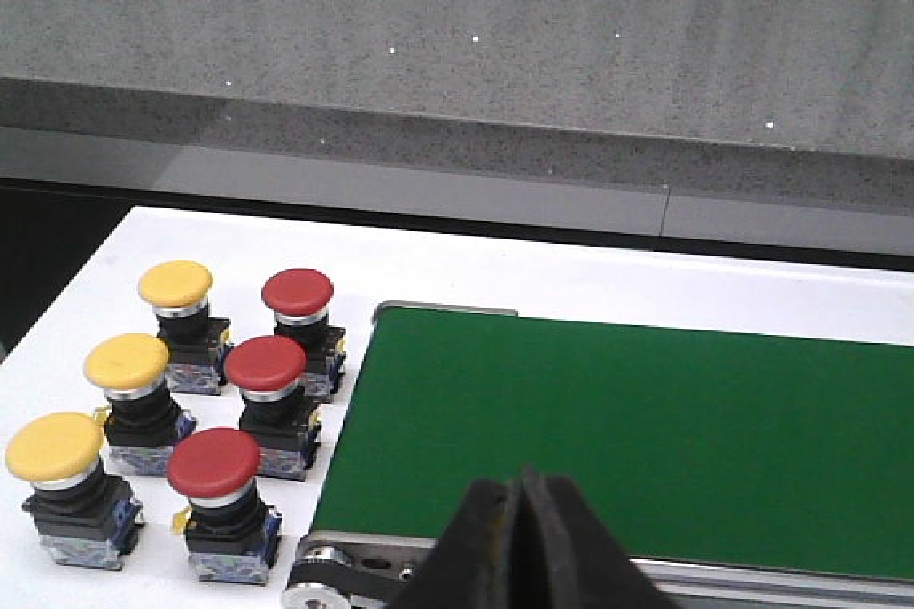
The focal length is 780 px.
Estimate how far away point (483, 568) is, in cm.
8.7
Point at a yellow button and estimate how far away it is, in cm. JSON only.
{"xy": [55, 447], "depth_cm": 34.0}
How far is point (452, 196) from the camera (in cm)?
59.6
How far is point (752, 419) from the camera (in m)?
0.38
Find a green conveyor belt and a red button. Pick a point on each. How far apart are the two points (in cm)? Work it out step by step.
Green conveyor belt: at (749, 449), depth ~ 36.6 cm
Red button: at (215, 460), depth ~ 34.1 cm
Difference in the image plane ~ 23.8 cm
Depth difference = 36.6 - 34.1 = 2.5 cm
Distance = sqrt(difference in the image plane**2 + depth difference**2) = sqrt(23.8**2 + 2.5**2) = 23.9 cm
